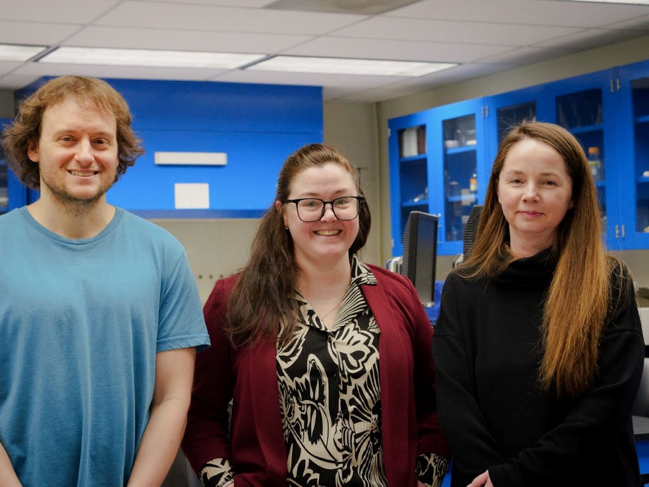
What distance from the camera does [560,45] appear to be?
505 centimetres

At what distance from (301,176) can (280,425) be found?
51cm

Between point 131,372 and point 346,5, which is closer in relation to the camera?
point 131,372

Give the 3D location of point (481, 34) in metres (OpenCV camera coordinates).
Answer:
(0.80, -1.06, 4.70)

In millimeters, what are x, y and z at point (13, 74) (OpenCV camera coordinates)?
(-1827, -989, 5366)

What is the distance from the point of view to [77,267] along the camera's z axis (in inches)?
64.0

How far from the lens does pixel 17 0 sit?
378 centimetres

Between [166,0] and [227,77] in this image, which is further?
[227,77]

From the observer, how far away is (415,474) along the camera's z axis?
1.88m

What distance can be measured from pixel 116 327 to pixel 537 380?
30.7 inches

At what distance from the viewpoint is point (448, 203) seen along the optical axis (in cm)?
573

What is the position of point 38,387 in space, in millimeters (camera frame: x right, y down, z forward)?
(-491, 246, 1568)

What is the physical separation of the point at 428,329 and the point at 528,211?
1.22 ft

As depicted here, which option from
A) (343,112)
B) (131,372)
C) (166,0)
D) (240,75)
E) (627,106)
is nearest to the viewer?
(131,372)

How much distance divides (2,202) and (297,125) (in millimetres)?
1927

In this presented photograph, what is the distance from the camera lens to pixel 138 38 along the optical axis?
4511 mm

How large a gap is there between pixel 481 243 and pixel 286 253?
1.34ft

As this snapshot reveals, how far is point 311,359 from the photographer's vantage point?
1.82 meters

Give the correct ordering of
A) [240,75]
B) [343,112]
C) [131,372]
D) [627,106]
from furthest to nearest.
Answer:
[343,112]
[240,75]
[627,106]
[131,372]

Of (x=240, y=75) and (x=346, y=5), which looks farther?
(x=240, y=75)

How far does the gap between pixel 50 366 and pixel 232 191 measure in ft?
14.2

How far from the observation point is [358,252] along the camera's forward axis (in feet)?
6.99

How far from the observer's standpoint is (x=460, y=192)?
18.5 feet
